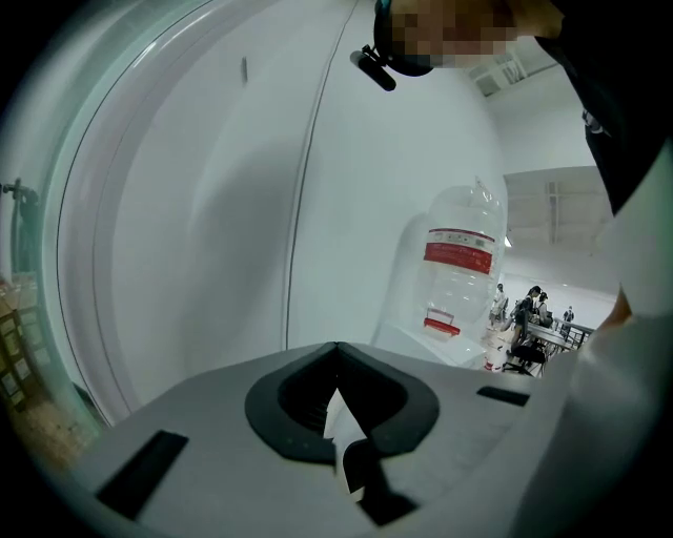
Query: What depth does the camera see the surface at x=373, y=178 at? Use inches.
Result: 16.5 in.
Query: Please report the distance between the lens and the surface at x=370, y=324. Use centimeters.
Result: It's roughly 49.9 cm from the lens.
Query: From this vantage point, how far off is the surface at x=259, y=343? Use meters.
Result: Somewhere near 0.389 m.
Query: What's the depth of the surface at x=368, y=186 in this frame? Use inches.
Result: Maybe 16.5 in.
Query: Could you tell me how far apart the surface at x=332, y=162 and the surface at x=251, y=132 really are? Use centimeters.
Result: 22.1 cm
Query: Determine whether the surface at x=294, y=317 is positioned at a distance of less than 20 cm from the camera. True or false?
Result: false
